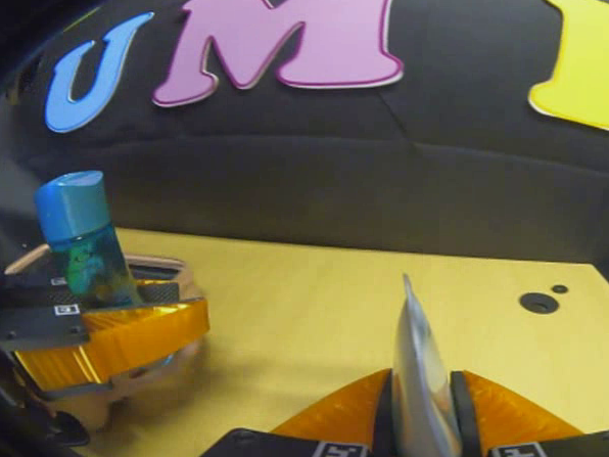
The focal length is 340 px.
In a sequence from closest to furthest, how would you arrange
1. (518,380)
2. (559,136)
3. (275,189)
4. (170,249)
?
(518,380), (559,136), (275,189), (170,249)

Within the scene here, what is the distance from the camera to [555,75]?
0.291m

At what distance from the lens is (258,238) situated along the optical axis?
59.3 centimetres

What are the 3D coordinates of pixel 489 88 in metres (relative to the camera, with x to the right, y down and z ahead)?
(0.217, -0.213, 0.335)

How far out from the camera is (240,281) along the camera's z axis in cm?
48.9

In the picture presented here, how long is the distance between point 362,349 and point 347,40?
428 millimetres

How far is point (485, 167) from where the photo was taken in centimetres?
39.0

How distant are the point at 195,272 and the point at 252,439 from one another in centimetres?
48.5

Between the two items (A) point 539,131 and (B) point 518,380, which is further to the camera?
(A) point 539,131

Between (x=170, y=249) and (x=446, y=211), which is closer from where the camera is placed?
(x=446, y=211)

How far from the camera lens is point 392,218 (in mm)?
483

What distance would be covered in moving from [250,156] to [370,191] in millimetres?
193

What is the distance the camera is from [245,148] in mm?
485

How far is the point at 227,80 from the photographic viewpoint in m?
0.434

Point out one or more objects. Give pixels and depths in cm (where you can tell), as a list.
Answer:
- table (301, 325): 38.1 cm
- tube (421, 386)

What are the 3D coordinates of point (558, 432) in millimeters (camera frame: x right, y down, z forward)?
(65, 67, 53)

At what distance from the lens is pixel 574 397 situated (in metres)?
0.193

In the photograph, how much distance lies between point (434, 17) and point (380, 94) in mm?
141
